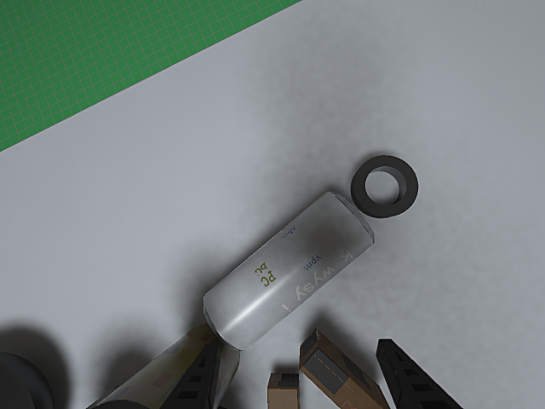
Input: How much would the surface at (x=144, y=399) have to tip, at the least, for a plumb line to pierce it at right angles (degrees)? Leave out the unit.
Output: 90
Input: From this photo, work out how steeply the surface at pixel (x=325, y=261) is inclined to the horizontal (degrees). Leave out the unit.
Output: 26
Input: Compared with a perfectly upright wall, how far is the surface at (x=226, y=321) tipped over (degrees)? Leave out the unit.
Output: 89
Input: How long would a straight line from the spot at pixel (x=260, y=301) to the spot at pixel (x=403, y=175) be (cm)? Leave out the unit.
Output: 15
